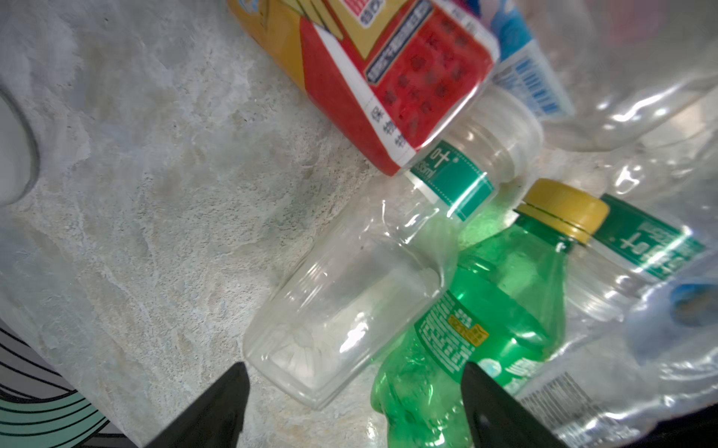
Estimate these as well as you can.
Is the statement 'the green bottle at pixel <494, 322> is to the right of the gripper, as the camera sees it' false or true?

True.

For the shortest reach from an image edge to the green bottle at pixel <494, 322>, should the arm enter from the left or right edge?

Right.

